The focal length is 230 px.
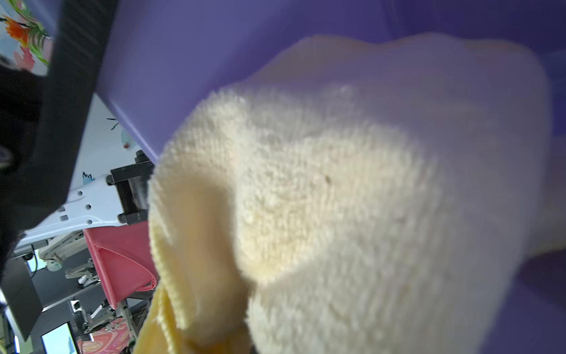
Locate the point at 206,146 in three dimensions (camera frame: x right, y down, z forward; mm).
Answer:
(-21, -8, 62)

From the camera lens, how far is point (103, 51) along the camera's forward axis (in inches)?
2.40

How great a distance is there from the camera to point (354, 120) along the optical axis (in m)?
0.052

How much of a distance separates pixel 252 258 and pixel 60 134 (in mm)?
63

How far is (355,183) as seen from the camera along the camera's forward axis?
51 mm

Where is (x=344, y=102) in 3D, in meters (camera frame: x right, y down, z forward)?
(0.014, -0.016, 0.053)

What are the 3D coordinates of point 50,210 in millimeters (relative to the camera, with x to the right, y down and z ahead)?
(-72, 10, 70)

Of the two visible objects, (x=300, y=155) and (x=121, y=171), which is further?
(x=121, y=171)

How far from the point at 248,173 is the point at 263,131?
1.0cm

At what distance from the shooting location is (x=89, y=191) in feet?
0.909

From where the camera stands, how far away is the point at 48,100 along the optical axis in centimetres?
6.2

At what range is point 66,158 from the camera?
0.220 ft

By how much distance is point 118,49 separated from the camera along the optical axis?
0.065 m

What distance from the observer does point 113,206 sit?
0.282 m

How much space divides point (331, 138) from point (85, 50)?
68 millimetres

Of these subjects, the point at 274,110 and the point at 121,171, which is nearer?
the point at 274,110

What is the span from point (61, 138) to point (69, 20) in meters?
0.029

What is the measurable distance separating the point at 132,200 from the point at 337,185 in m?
0.310

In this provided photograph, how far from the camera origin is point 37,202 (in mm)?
66

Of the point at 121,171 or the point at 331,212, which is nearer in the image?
the point at 331,212
